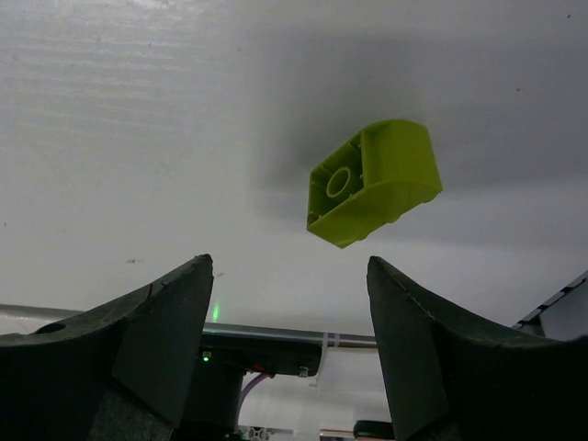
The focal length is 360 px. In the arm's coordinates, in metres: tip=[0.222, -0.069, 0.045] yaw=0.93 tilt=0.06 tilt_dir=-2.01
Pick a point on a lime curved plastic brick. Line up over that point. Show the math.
Lime curved plastic brick: pixel (382, 174)
Where the gripper would land: (295, 200)
Offset right in the picture ≈ 0.032 m
Offset up in the picture ≈ 0.044 m
Picture right, in the arm's axes = (cos(yaw), sin(yaw)) = (cos(0.93), sin(0.93)) = (0.598, 0.802)
Picture up, in the arm's axes = (-sin(yaw), cos(yaw)) = (-0.802, 0.598)
Move = offset right · picture right + offset up · picture up = 0.032 · (0.598, 0.802) + 0.044 · (-0.802, 0.598) = (-0.016, 0.052) m
New position = tip + move = (0.222, -0.069) + (-0.016, 0.052) = (0.206, -0.017) m
Length of the move = √((-0.016)² + 0.052²) = 0.054 m
Lined up before moving (within 0.02 m)? 0.054 ≥ 0.02, so no
